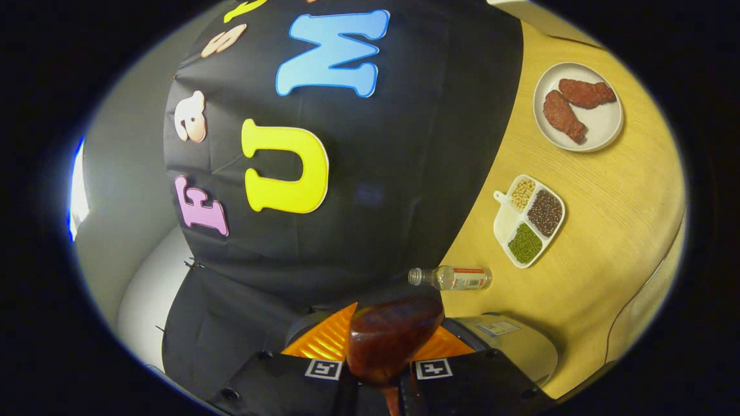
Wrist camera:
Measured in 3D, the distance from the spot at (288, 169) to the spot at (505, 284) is 66.2 cm.
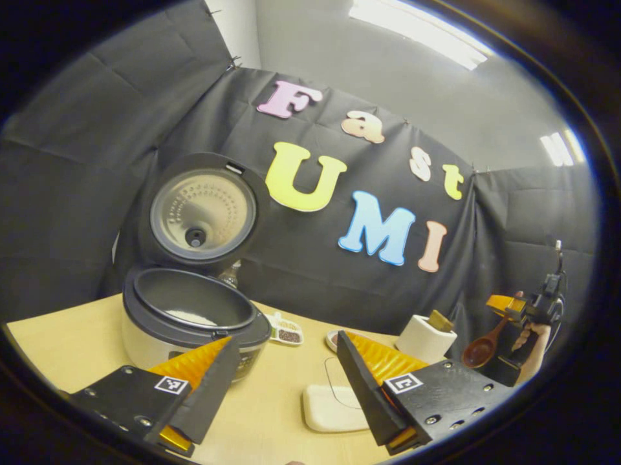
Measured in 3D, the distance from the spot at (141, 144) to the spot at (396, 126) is 143.0 cm.
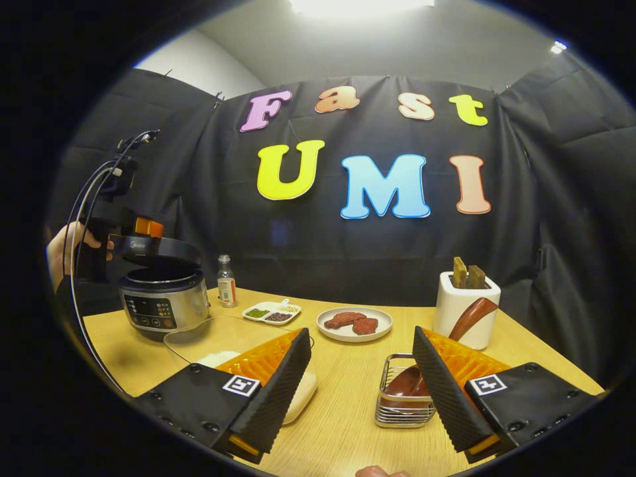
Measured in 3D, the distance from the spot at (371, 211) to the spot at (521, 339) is 72.2 cm.
